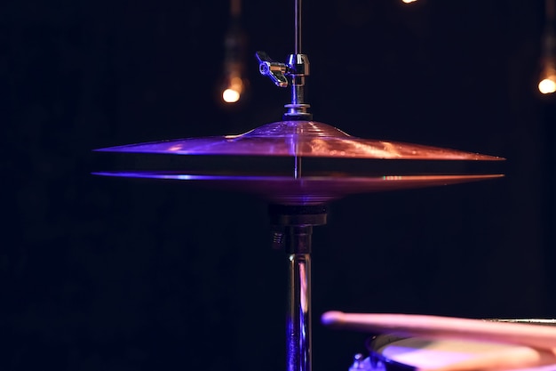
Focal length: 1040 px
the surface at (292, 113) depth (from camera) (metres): 1.028
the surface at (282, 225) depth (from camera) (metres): 1.025
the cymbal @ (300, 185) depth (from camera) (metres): 0.899
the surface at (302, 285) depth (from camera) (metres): 1.043
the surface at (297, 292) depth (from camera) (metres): 1.043
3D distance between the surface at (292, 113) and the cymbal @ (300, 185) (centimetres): 14.7
